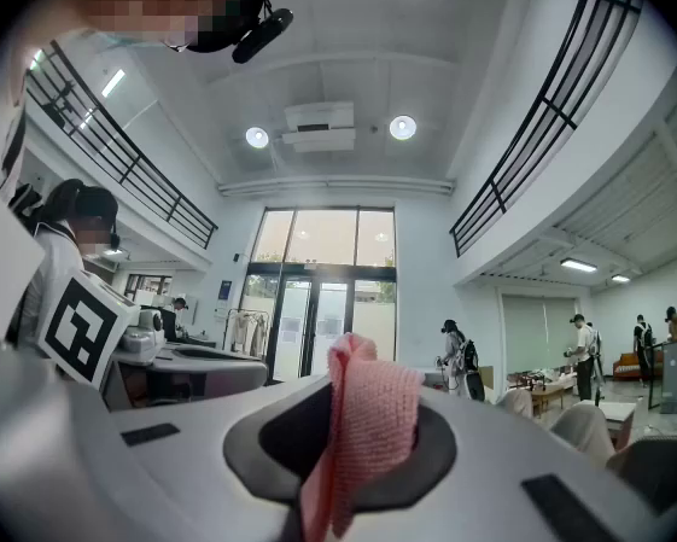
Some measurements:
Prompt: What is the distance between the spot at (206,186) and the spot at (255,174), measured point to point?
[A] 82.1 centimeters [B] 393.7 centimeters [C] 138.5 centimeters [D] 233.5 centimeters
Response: [C] 138.5 centimeters

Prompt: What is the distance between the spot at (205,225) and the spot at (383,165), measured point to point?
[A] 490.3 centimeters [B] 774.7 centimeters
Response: [A] 490.3 centimeters

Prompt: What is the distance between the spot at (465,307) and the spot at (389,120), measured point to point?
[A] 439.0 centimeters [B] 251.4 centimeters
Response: [A] 439.0 centimeters

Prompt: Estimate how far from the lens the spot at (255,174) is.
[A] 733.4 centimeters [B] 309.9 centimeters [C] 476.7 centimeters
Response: [C] 476.7 centimeters

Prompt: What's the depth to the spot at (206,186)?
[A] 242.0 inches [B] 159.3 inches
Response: [B] 159.3 inches

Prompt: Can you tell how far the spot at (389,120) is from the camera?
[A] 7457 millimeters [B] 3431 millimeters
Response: [B] 3431 millimeters

